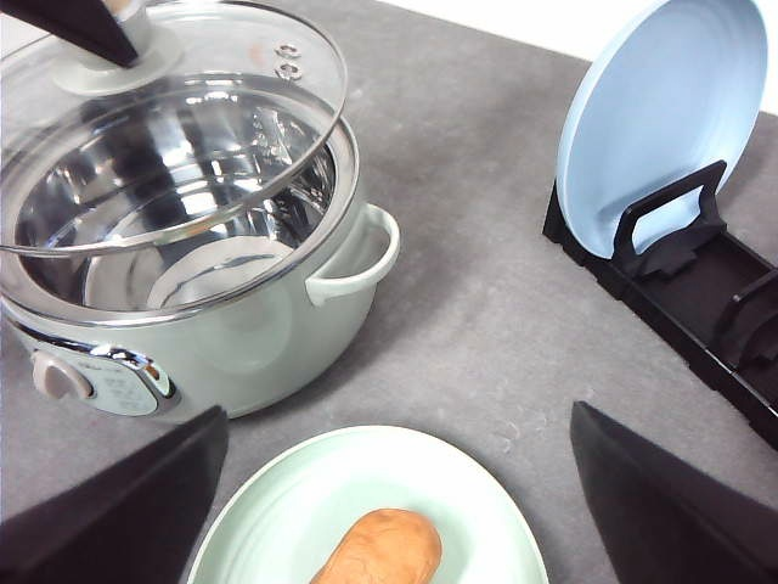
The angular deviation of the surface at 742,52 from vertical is 8 degrees.
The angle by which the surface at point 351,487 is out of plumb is 76 degrees.
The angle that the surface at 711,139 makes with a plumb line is 27 degrees.
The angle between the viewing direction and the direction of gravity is 38 degrees.
